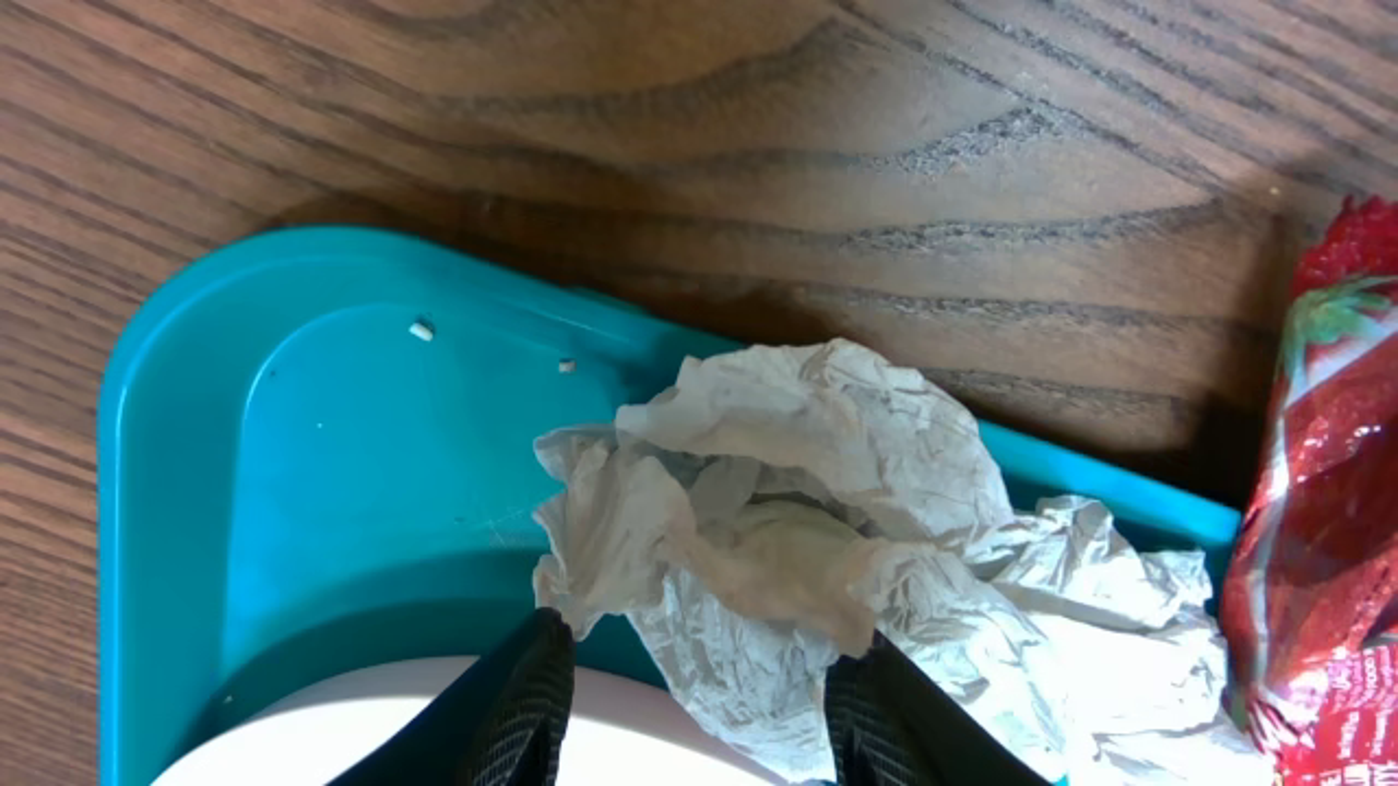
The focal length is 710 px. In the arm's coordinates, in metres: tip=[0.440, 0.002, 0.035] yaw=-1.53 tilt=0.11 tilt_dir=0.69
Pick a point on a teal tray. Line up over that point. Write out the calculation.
Teal tray: at (322, 479)
Spot straight below the gripper: (694, 645)
Error right in the image ~ -0.073 m
Error up in the image ~ 0.002 m
Image right, in the arm's axes = (cos(yaw), sin(yaw)) = (cos(-1.53), sin(-1.53)) = (0.041, -0.999)
Image up, in the arm's axes = (-sin(yaw), cos(yaw)) = (0.999, 0.041)
Move = error right * image right + error up * image up = -0.073 * (0.041, -0.999) + 0.002 * (0.999, 0.041) = (-0.001, 0.073) m
Target = tip + move = (0.440, 0.002) + (-0.001, 0.073) = (0.439, 0.075) m
Distance to move = sqrt((-0.001)**2 + 0.073**2) = 0.073 m
Lined up to begin with (within 0.02 m)? 0.073 >= 0.02, so no
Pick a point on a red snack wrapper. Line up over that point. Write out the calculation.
Red snack wrapper: at (1307, 608)
Spot straight below the gripper: (694, 645)
Error right in the image ~ 0.085 m
Error up in the image ~ 0.004 m
Image right, in the arm's axes = (cos(yaw), sin(yaw)) = (cos(-1.53), sin(-1.53)) = (0.041, -0.999)
Image up, in the arm's axes = (-sin(yaw), cos(yaw)) = (0.999, 0.041)
Move = error right * image right + error up * image up = 0.085 * (0.041, -0.999) + 0.004 * (0.999, 0.041) = (0.007, -0.085) m
Target = tip + move = (0.440, 0.002) + (0.007, -0.085) = (0.447, -0.083) m
Distance to move = sqrt(0.007**2 + (-0.085)**2) = 0.085 m
Lined up to begin with (within 0.02 m)? 0.085 >= 0.02, so no
